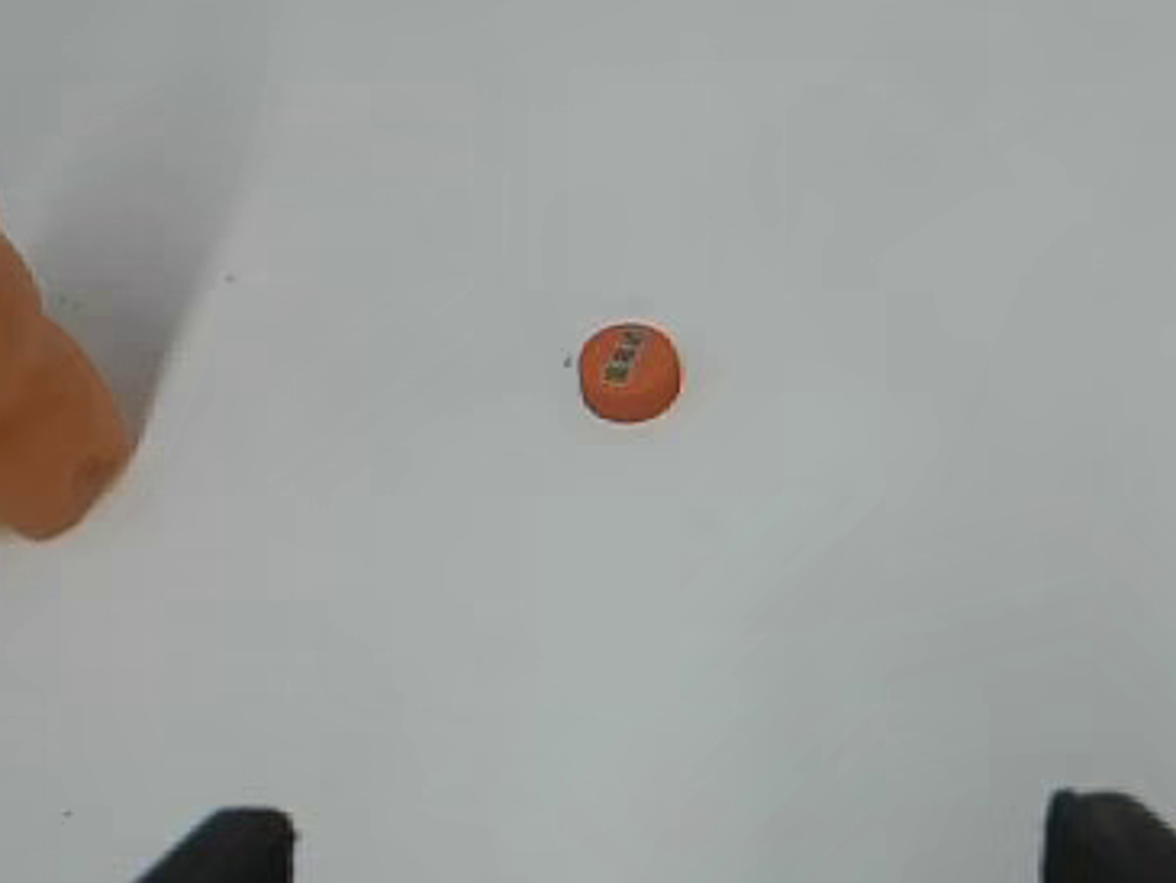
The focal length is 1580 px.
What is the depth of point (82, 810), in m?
0.393
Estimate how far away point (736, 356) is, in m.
0.464
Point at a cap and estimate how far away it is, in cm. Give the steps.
Position in the image: (623, 368)
Opposite edges: (578, 373), (681, 373)
Span in pixels = 681 - 578 = 103 px
Actual span ≈ 2.9 cm
Depth = focal length × actual span / span in pixels = 1580 × 2.9 / 103 = 44.5 cm
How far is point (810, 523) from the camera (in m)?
0.429
